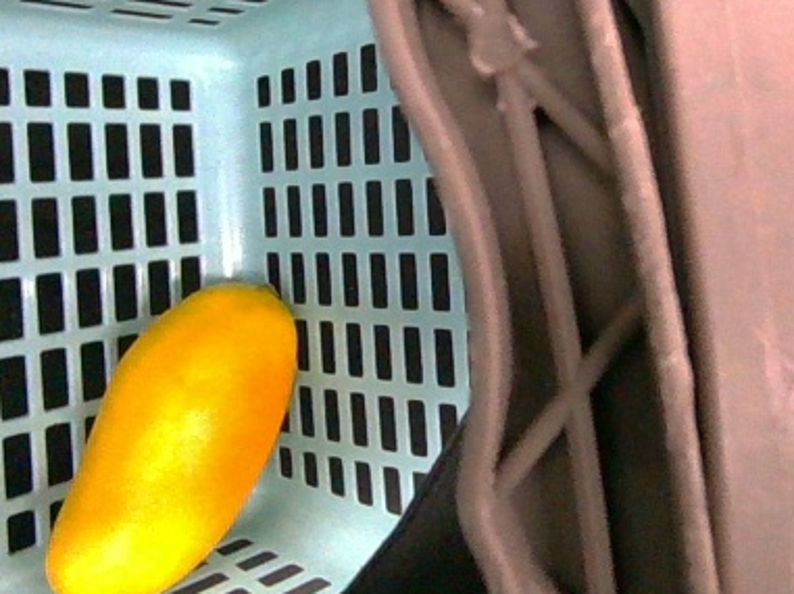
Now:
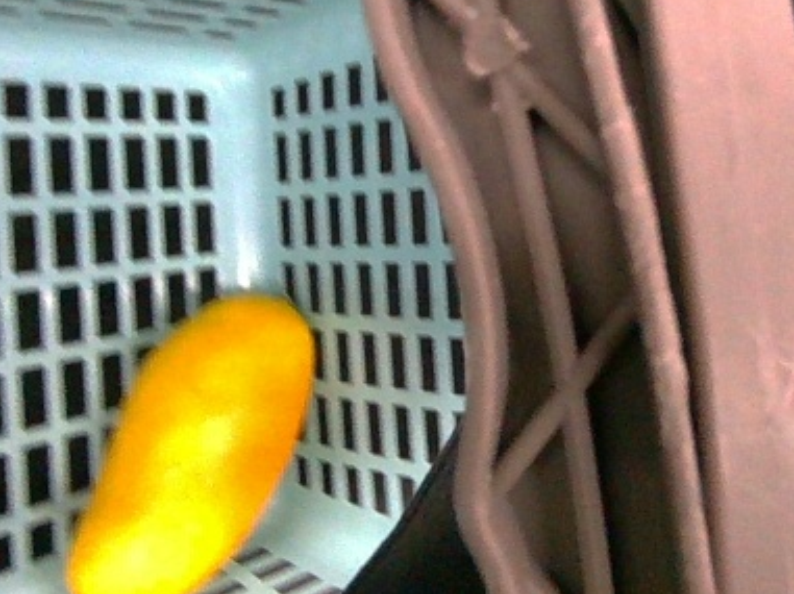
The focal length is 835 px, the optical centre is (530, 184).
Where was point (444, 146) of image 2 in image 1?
moved
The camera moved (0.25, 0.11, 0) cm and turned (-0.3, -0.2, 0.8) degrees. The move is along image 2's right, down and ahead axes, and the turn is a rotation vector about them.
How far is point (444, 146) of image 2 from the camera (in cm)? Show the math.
In image 1: it moved, so can't triangulate
Depth by eye ≈ 6.8 cm
